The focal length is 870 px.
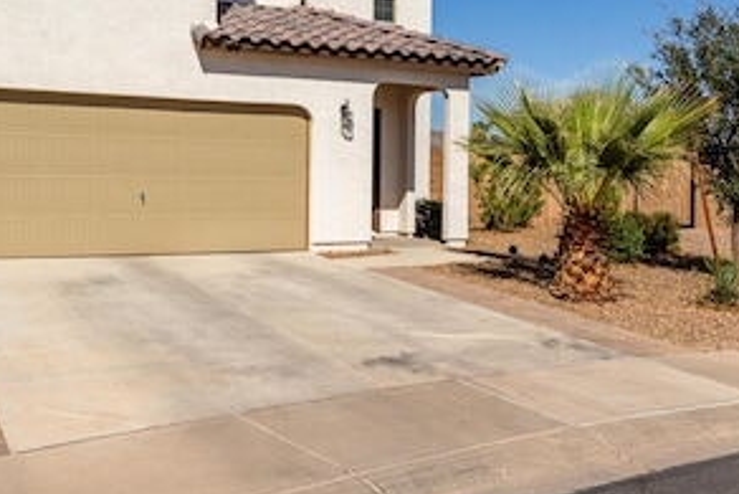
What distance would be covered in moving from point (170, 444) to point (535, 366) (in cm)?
357

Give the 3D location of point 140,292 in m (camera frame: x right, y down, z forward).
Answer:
(-2.78, 0.53, 10.55)

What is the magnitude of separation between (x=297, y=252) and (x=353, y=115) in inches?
98.5

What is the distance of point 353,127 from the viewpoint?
1478 cm

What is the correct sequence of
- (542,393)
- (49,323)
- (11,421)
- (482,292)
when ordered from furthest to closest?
(482,292) → (49,323) → (542,393) → (11,421)

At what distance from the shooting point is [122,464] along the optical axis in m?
5.22

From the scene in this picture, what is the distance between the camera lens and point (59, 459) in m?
5.25

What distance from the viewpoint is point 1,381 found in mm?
6743

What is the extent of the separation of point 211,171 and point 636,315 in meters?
6.88

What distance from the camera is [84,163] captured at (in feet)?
42.5

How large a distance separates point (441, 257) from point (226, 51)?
4940 millimetres

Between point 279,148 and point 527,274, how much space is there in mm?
4508

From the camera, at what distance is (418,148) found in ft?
59.7

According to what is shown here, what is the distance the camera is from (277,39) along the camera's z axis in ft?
44.5

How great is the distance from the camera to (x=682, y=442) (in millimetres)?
6273

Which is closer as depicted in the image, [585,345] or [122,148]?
[585,345]

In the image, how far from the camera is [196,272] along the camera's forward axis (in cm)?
1222

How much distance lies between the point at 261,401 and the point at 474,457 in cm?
171

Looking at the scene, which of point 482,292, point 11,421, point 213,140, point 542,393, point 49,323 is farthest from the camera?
point 213,140

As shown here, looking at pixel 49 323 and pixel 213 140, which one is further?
pixel 213 140

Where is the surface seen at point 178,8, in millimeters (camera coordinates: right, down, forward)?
(-3008, -3738, 13201)

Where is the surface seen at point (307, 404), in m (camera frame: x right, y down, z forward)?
(-0.47, 1.13, 6.57)
